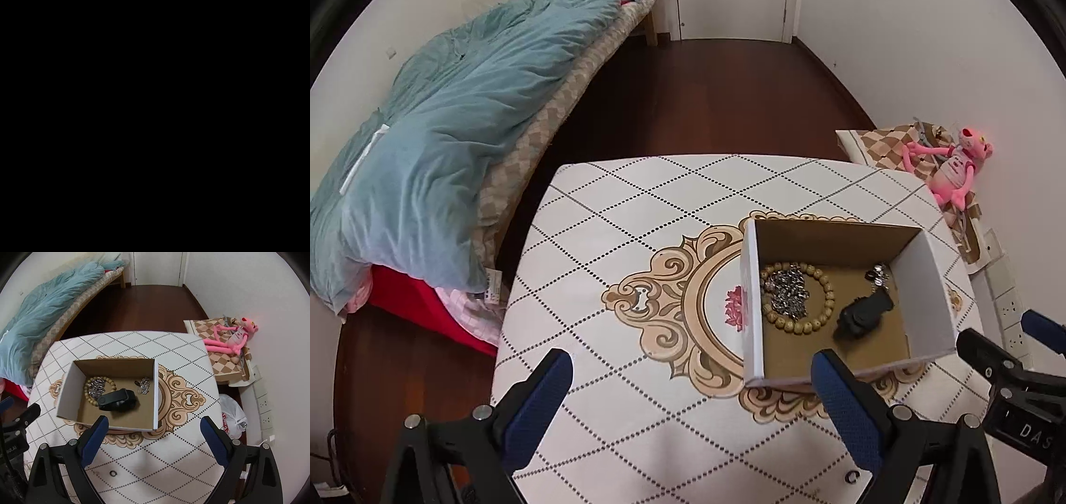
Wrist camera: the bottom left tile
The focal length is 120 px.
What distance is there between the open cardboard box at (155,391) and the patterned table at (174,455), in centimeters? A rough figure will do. 13 cm.
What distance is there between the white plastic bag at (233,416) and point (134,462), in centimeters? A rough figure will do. 53 cm.
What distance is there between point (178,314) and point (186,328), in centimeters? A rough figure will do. 58 cm.
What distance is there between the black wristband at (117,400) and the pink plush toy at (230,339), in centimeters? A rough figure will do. 70 cm.
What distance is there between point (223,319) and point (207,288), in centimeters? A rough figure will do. 59 cm.
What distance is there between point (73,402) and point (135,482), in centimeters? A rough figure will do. 20 cm.
